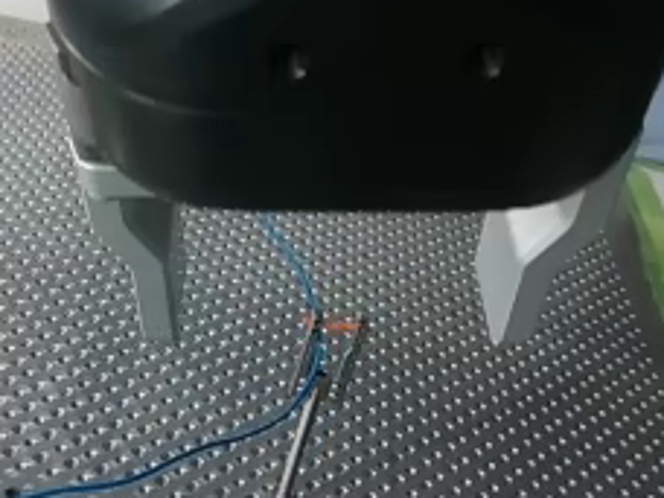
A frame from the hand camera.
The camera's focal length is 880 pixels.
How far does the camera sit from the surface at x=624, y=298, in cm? 87.0 centimeters
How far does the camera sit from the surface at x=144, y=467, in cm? 57.4 centimeters
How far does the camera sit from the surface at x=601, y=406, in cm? 73.4 centimeters
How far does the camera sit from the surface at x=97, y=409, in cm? 60.3 centimeters
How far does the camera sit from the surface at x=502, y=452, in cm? 66.4 centimeters
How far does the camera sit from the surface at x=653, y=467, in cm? 68.9 centimeters
